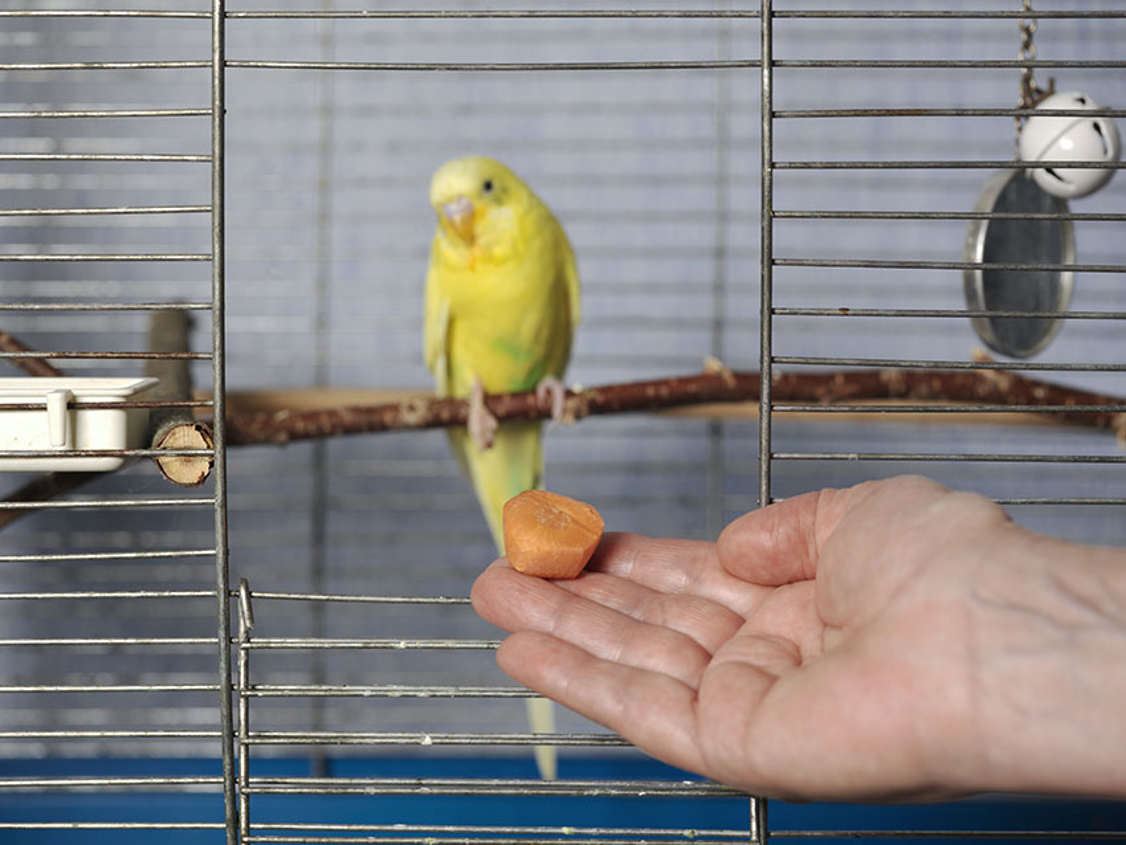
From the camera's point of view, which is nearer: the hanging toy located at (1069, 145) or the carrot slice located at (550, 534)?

the carrot slice

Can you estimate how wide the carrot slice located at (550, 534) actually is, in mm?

I'd put it at 24 mm.

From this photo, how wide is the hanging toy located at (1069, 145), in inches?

Maybe 1.2 in.

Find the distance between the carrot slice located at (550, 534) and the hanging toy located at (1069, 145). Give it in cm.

About 21.8 cm.

